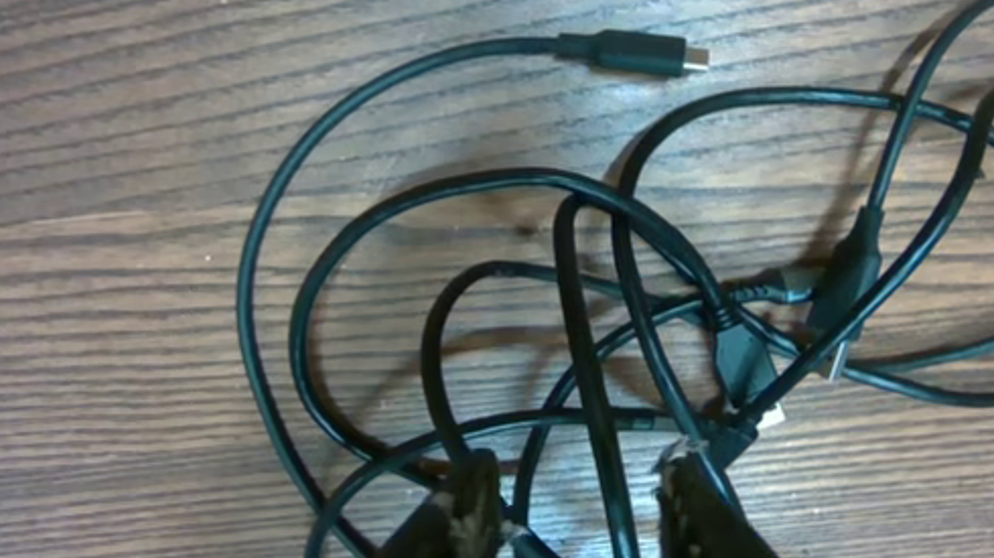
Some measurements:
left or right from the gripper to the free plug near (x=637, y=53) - right
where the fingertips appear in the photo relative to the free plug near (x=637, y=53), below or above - below
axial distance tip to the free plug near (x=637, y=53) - 11.6cm
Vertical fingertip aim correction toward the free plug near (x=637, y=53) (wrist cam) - up
